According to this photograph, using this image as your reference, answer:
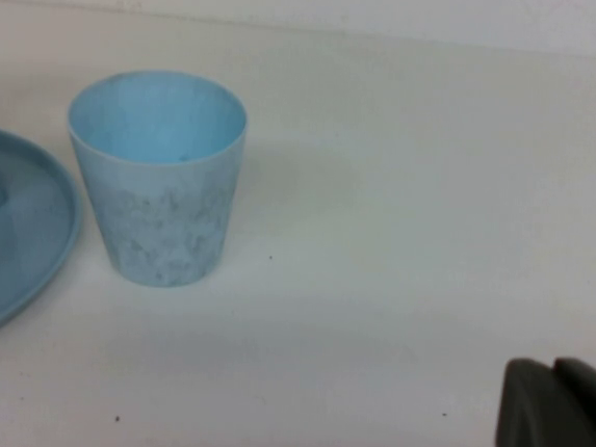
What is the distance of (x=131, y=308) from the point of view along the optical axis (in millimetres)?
307

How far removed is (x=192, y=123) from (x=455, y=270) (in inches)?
6.53

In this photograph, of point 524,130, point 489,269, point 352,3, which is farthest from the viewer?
point 352,3

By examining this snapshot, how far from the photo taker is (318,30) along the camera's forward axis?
1.906ft

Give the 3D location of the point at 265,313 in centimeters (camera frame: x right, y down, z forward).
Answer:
(-1.6, 4.5, 31.5)

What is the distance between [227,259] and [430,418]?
133 millimetres

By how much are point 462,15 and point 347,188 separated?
263 millimetres

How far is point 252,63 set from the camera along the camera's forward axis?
519 millimetres

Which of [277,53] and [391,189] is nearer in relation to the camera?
[391,189]

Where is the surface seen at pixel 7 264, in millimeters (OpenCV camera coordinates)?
(-145, 21, 317)

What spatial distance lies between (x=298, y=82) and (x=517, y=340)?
0.894ft

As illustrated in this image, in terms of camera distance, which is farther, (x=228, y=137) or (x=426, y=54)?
(x=426, y=54)

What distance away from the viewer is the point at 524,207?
411 mm

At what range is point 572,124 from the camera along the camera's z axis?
0.502 meters

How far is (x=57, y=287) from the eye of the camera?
311mm

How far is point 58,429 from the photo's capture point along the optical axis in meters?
0.255

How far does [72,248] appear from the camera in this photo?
0.333m
